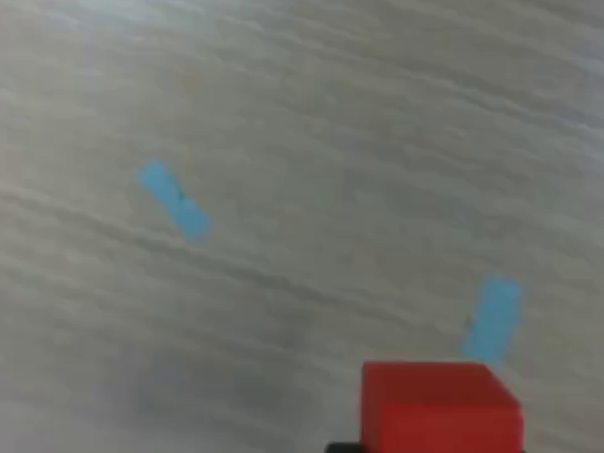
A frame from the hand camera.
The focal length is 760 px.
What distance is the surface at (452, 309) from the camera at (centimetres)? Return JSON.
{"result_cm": 21.0}
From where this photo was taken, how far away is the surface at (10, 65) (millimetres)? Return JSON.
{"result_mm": 197}
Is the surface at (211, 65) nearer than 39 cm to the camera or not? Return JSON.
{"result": true}
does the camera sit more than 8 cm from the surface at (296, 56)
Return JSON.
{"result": true}
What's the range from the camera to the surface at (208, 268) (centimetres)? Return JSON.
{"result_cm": 20.9}
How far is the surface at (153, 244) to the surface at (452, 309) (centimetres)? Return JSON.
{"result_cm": 8.3}
